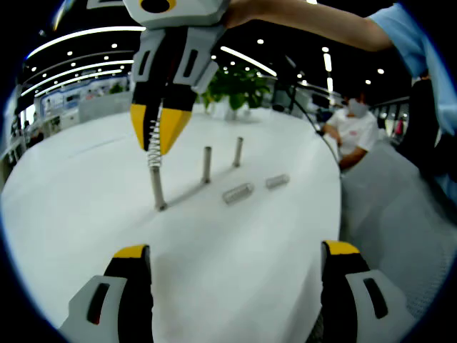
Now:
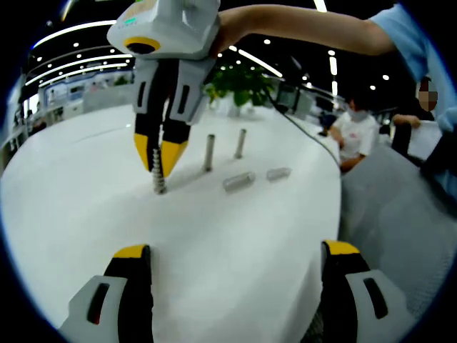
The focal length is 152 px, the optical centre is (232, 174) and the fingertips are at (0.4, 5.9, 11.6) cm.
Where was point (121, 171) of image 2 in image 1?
[120, 187]
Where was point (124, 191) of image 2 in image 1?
[125, 209]
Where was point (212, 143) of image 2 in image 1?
[209, 155]
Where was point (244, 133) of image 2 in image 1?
[241, 141]
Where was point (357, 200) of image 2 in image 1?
[358, 199]
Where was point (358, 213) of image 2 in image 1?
[359, 213]
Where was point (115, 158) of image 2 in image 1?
[114, 172]
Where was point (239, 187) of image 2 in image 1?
[238, 198]
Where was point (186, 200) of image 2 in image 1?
[187, 216]
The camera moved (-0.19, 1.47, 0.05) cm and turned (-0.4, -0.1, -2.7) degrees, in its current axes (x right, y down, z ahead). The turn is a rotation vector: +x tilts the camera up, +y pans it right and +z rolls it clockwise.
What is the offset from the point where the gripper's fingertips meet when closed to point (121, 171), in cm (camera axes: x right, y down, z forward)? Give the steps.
Same point in image 1: (120, 187)
Lens distortion: too large to triangulate
Depth ≈ 19.0 cm
Right of the camera ≈ -17.5 cm
Down from the camera ≈ -0.5 cm
From the fingertips = (right, down, depth) - fingertips = (-17.5, -0.5, 19.0) - (0.4, 5.9, 11.6) = (-17.9, -6.4, 7.4) cm
If I closed now, would that point be between the fingertips? no
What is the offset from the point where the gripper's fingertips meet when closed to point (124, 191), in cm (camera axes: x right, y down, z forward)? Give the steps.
Same point in image 1: (125, 209)
Lens distortion: too large to triangulate
Depth ≈ 15.9 cm
Right of the camera ≈ -14.0 cm
Down from the camera ≈ 2.2 cm
From the fingertips = (right, down, depth) - fingertips = (-14.0, 2.2, 15.9) - (0.4, 5.9, 11.6) = (-14.4, -3.7, 4.3) cm
If I closed now, would that point be between the fingertips? no
